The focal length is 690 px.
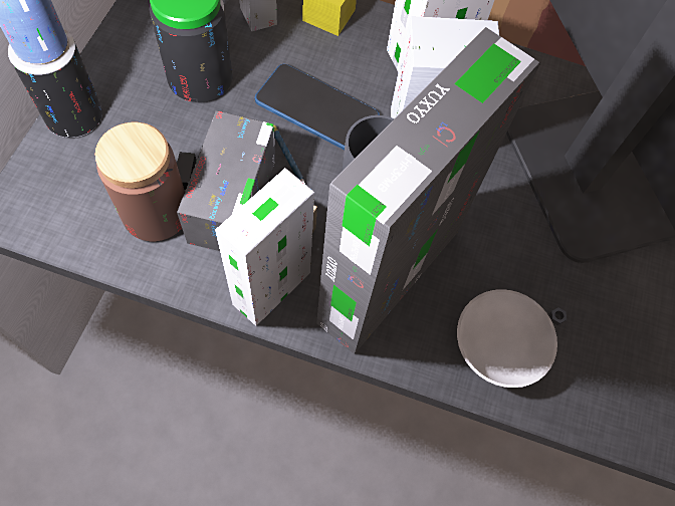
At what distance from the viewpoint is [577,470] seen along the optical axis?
1.411 meters

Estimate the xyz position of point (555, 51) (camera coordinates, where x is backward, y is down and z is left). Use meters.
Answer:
(-1.271, -0.378, -0.410)

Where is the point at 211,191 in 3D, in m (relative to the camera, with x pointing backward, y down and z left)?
(-0.713, -0.064, 0.130)

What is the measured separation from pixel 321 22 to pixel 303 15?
2.7cm

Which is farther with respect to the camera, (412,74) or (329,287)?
(412,74)

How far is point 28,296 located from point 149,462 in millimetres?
411

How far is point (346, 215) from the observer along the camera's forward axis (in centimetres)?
48.7

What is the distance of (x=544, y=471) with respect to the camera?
1.407m

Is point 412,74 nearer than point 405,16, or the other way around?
point 412,74

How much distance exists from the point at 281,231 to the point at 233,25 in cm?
42.2

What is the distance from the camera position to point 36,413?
1.402 meters

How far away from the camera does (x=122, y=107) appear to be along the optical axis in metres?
0.838

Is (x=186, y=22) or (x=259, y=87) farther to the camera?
(x=259, y=87)

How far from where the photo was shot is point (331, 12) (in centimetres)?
87.4

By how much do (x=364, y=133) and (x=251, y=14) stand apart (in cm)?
23.7

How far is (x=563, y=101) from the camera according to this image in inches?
34.30

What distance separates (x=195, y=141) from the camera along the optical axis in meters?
0.825
